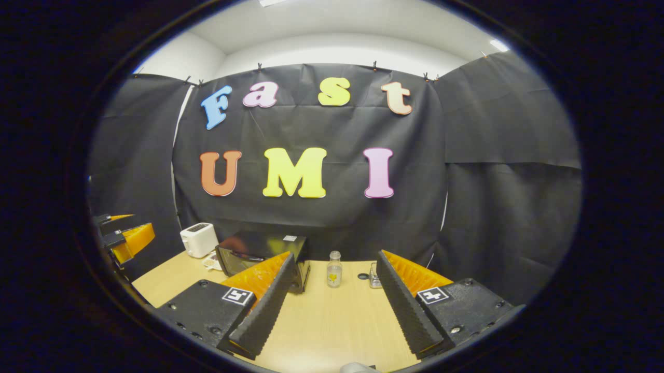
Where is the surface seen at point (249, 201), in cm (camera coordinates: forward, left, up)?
(87.3, 47.8, -7.1)

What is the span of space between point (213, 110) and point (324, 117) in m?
0.767

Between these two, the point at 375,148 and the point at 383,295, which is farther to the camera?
the point at 375,148

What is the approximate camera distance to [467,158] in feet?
2.139

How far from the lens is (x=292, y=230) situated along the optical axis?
0.886 metres

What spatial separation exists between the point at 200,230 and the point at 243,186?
0.395m

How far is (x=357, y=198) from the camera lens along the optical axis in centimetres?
87.7

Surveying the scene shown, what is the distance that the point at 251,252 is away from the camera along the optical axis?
499mm

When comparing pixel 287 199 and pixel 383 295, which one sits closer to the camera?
pixel 383 295

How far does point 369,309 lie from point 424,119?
45.60 inches

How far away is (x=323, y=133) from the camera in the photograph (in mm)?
866

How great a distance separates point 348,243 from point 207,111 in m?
1.327

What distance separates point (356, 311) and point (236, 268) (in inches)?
18.80

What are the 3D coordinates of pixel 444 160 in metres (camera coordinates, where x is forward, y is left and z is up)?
(0.850, -0.700, 0.217)

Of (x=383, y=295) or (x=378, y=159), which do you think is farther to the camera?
(x=378, y=159)

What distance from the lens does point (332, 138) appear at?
2.849 ft

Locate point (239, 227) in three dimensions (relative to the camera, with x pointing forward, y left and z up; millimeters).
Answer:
(848, 550, -246)

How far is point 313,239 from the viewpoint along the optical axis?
88.8cm

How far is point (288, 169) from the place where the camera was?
2.863ft

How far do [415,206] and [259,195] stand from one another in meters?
0.898

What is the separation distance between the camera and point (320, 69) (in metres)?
0.829
